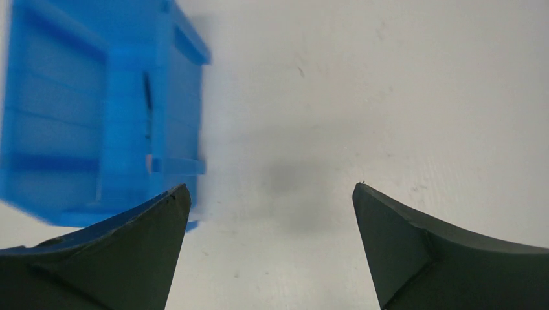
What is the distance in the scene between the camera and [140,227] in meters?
0.095

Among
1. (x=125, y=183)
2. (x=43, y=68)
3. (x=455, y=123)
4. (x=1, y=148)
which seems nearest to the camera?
(x=1, y=148)

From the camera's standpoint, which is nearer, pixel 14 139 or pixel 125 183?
pixel 14 139

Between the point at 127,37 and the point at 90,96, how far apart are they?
8.2 centimetres

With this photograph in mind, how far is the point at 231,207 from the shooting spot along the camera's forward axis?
0.330 m

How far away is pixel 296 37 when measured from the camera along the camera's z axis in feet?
1.122

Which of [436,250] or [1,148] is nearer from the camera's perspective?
[436,250]

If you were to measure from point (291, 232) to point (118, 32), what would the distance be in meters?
0.306

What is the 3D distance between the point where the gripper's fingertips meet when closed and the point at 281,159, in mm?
182

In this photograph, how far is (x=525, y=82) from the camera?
1.027 ft

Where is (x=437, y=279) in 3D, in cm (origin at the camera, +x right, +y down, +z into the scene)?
(4.3, 3.3, 7.4)

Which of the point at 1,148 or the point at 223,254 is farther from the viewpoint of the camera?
the point at 223,254

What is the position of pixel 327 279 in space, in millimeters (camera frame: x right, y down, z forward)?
(60, 138, 313)

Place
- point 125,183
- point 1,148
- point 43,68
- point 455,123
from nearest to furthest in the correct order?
point 1,148, point 43,68, point 455,123, point 125,183

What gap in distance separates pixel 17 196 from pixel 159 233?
0.231m

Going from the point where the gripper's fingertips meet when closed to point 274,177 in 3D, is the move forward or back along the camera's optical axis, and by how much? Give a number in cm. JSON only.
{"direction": "forward", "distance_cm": 18.0}

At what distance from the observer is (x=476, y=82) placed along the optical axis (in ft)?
1.043

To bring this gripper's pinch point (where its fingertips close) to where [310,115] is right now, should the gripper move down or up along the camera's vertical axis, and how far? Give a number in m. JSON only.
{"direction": "up", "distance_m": 0.067}

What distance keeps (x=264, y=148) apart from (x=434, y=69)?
0.219 m

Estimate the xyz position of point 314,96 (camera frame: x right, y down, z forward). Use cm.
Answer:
(4.7, -7.3, 33.3)

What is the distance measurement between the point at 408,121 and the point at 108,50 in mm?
376

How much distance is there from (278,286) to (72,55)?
341mm

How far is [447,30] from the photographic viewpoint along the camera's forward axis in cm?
32.7

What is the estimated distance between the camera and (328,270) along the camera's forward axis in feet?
1.031

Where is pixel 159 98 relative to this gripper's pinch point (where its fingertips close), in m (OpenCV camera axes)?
(-0.097, -0.068, 0.087)

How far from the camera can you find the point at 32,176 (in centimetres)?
26.0

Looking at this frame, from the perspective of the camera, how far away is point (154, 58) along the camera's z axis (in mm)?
350
